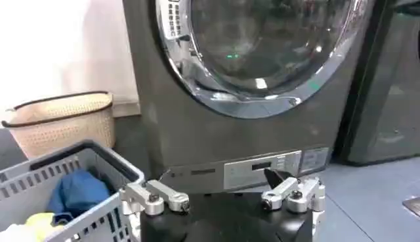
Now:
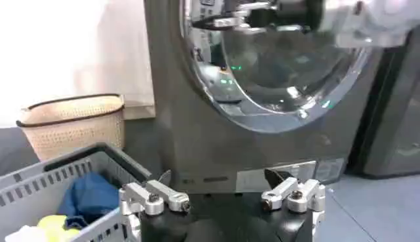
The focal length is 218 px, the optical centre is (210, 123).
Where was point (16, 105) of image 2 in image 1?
[1, 106]
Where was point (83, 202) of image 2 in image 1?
[70, 198]
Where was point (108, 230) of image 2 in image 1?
[94, 224]
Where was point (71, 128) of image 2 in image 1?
[58, 127]
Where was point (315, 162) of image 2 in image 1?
[301, 151]
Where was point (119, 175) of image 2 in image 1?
[107, 172]
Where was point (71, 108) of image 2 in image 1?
[59, 107]
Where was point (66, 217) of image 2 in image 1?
[53, 214]
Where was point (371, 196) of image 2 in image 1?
[354, 182]
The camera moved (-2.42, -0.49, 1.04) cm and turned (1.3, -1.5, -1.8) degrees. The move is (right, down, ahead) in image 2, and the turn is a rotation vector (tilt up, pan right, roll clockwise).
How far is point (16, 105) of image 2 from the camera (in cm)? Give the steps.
Same point in image 1: (1, 106)
Lens distortion: small
With the camera's turn undone = (1, 106) rotated by (-1.3, 1.5, 1.8) degrees = (13, 105)
Shift in x = 13 − 16 = -3 px, too small to triangulate
Depth by eye ≈ 139.4 cm
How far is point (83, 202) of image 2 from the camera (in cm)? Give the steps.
Same point in image 1: (70, 198)
Lens distortion: small
With the camera's turn undone = (70, 198) rotated by (-1.3, 1.5, 1.8) degrees = (75, 198)
Shift in x = 75 − 83 = -8 px, too small to triangulate
Depth by eye ≈ 51.8 cm
